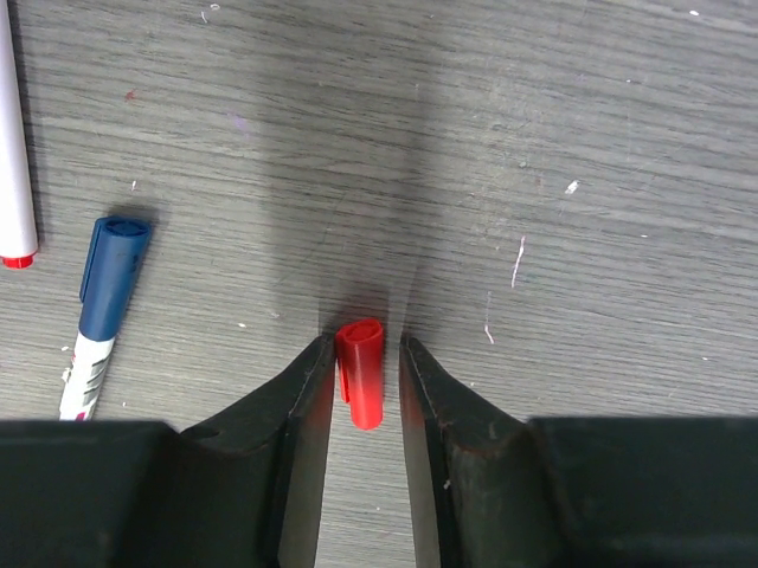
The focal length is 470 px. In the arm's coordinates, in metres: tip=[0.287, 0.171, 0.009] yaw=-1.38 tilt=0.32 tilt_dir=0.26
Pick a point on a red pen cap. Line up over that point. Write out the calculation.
Red pen cap: pixel (361, 337)
Going straight down, the gripper lands at: (365, 344)
Error right in the image: about 0.000 m
Error up in the image: about 0.008 m
Image right, in the arm's axes = (cos(yaw), sin(yaw)) = (cos(-1.38), sin(-1.38)) = (0.190, -0.982)
Image up, in the arm's axes = (-sin(yaw), cos(yaw)) = (0.982, 0.190)
Move = error right * image right + error up * image up = 0.000 * (0.190, -0.982) + 0.008 * (0.982, 0.190) = (0.008, 0.002) m
New position = tip + move = (0.287, 0.171) + (0.008, 0.002) = (0.295, 0.173) m
Distance to move = sqrt(0.008^2 + 0.002^2) = 0.008 m
Lined up before moving (within 0.02 m)? 0.008 < 0.02, so yes
